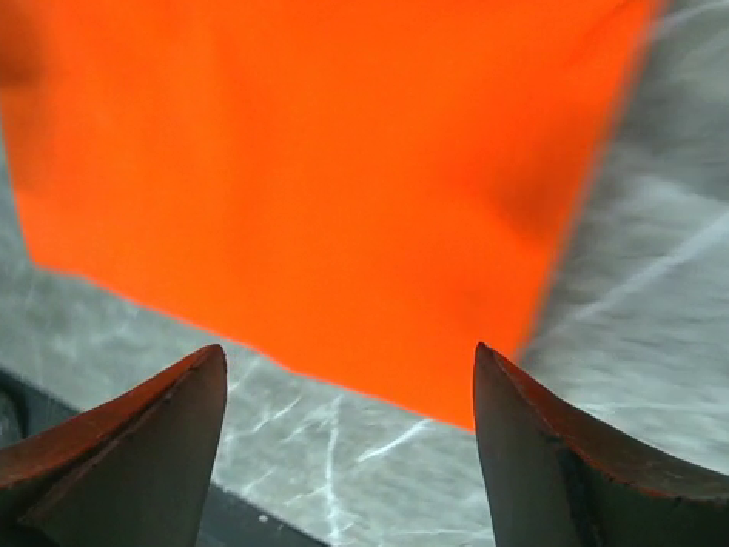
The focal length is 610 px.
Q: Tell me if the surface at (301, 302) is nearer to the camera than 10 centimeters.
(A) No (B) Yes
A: A
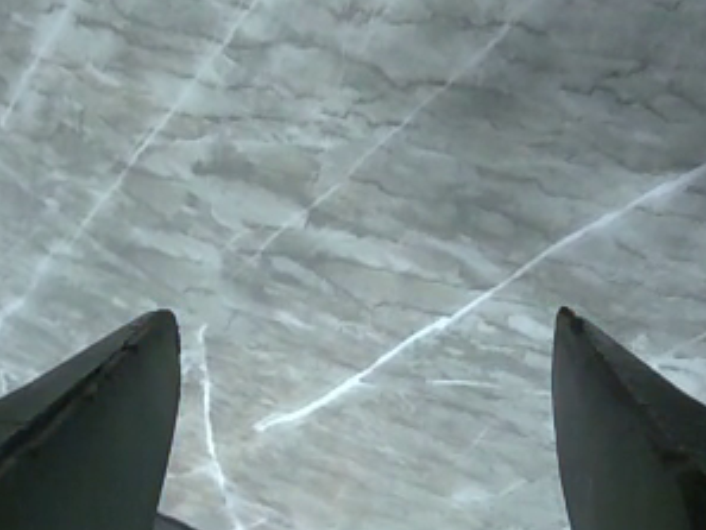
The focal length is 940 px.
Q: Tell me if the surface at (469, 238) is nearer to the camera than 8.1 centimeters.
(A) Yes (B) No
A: B
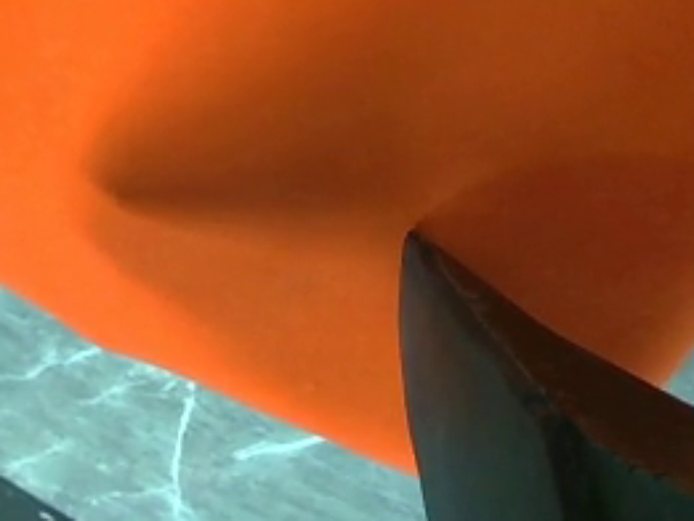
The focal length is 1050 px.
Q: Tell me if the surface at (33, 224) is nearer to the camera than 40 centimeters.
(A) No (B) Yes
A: B
